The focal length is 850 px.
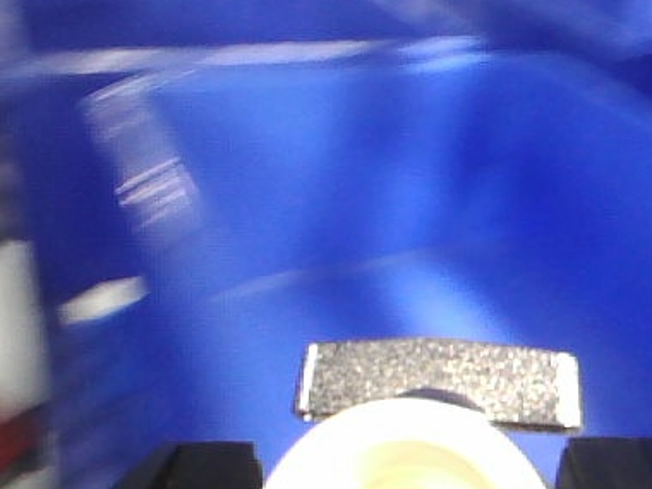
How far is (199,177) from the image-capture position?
0.541 metres

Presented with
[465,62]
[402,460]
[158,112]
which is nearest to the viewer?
[402,460]

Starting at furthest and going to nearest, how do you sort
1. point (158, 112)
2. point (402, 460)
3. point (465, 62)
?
1. point (465, 62)
2. point (158, 112)
3. point (402, 460)

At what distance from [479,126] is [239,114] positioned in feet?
0.609

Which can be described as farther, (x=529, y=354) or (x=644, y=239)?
(x=644, y=239)

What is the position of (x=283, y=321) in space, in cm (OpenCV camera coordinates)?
(-2.8, 5.2, 56.8)

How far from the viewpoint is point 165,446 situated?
0.112m

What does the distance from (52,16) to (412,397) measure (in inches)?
36.05

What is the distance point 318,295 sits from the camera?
1.929 feet

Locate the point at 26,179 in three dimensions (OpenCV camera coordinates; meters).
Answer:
(-0.202, -0.044, 0.593)

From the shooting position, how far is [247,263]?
1.944ft

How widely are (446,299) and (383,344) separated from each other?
1.625 ft

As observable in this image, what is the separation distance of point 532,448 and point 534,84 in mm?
275

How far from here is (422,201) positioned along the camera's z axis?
643 millimetres

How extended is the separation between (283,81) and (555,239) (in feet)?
0.769

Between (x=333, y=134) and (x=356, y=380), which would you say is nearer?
(x=356, y=380)

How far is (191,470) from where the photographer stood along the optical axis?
10.5cm

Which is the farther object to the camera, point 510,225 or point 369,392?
point 510,225

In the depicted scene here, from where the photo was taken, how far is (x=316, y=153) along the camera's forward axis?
1.910 ft

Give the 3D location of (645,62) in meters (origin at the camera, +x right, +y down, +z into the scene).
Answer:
(0.267, -0.152, 0.691)

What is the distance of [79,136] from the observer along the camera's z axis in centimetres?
54.5

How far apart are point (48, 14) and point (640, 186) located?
674mm

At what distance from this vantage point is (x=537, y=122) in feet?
2.042
